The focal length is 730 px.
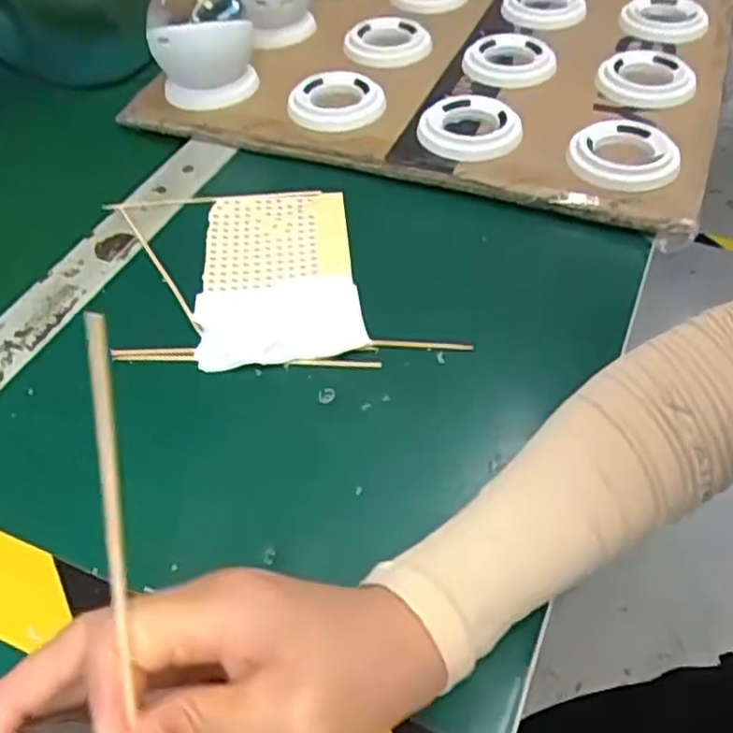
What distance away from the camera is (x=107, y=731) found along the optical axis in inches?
7.88

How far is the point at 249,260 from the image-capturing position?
46.6 centimetres

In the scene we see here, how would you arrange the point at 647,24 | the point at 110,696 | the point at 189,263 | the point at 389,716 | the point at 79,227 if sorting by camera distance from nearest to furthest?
1. the point at 110,696
2. the point at 389,716
3. the point at 189,263
4. the point at 647,24
5. the point at 79,227

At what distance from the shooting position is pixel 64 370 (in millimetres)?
411

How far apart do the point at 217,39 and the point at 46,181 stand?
0.825ft

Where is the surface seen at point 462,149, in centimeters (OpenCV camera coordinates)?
(6.7, -15.1, 50.9)

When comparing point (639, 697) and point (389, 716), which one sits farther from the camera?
point (639, 697)

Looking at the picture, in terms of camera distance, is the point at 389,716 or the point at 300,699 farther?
the point at 389,716

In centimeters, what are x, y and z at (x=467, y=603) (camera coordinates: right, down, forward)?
(3.4, 7.9, 24.6)

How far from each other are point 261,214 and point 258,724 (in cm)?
35.7

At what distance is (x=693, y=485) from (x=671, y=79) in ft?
1.318

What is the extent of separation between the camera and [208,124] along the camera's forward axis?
0.569 m

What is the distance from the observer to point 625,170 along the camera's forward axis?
476mm

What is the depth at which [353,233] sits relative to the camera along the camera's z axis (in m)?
0.494

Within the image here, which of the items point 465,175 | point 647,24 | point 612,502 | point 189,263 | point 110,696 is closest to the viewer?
point 110,696

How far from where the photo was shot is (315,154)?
0.535 metres

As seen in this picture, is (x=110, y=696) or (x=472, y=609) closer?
(x=110, y=696)

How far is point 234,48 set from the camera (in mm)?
593

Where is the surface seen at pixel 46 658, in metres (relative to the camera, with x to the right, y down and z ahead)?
(-0.096, 0.088, 0.221)

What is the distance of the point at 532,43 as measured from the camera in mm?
646

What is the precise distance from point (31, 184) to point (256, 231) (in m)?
0.373

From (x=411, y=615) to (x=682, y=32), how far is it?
614mm

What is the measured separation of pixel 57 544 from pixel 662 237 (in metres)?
0.385
